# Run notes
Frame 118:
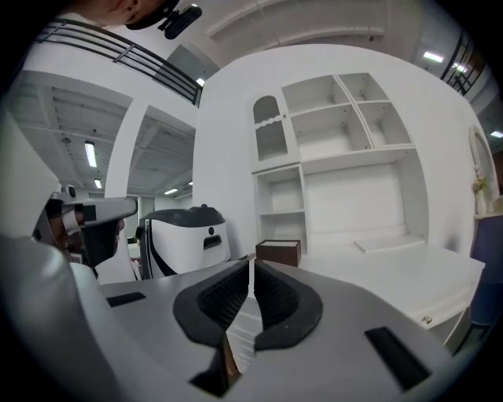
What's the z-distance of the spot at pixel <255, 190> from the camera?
0.70m
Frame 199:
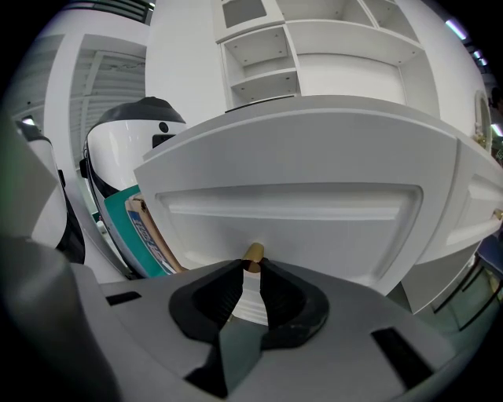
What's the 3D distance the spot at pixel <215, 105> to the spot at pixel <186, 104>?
0.25m
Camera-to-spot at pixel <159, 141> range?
0.39m
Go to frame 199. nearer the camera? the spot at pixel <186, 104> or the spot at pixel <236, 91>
The spot at pixel <236, 91>
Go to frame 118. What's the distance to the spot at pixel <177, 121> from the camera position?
1.30m
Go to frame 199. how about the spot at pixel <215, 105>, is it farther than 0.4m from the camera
Yep
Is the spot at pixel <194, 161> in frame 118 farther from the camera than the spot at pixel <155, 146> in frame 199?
Yep
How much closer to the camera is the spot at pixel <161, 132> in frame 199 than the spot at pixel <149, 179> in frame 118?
3.31m
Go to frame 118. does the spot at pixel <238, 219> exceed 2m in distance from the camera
Nope
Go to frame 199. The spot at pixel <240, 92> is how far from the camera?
0.40m
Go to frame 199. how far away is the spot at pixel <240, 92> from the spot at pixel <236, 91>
0.02m
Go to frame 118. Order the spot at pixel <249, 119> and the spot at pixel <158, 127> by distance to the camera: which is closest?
The spot at pixel <249, 119>
